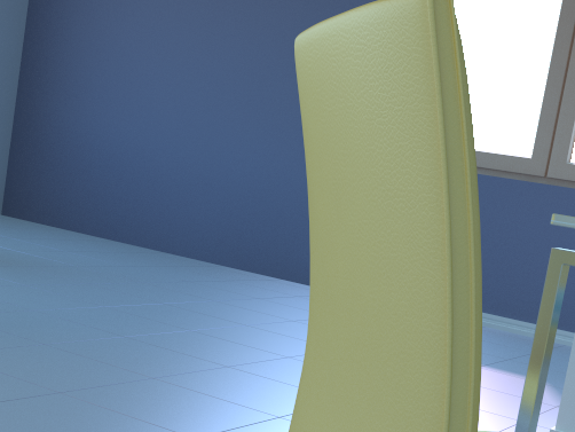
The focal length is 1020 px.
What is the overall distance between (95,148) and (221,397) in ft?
12.6

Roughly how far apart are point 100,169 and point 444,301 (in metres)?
5.70

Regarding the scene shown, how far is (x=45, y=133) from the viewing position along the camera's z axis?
6.36m

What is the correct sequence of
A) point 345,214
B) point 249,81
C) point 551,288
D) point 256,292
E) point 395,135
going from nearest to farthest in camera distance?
point 395,135
point 345,214
point 551,288
point 256,292
point 249,81

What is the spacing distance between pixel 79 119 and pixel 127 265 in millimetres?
1578

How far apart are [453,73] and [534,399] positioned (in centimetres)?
64

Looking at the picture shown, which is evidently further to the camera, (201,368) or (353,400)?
(201,368)

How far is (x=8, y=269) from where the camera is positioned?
414 cm

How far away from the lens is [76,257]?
4.94 m

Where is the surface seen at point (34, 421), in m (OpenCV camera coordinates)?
(-0.52, 0.42, 2.05)

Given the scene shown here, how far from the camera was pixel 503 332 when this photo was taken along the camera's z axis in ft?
15.6

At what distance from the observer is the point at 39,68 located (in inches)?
252

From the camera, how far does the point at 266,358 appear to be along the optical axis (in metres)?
3.15

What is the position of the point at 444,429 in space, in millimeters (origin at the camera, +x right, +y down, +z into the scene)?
(89, 120, 568)

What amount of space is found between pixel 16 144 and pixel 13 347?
157 inches

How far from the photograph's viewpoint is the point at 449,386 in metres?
0.57

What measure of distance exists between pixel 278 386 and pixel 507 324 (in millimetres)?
2323

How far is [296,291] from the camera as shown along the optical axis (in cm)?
502

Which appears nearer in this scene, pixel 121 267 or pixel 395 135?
pixel 395 135

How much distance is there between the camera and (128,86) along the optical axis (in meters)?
6.04

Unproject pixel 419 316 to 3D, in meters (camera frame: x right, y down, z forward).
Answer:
(0.08, 0.06, 0.59)

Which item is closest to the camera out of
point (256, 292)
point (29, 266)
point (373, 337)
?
point (373, 337)

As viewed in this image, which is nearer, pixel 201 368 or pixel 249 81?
pixel 201 368
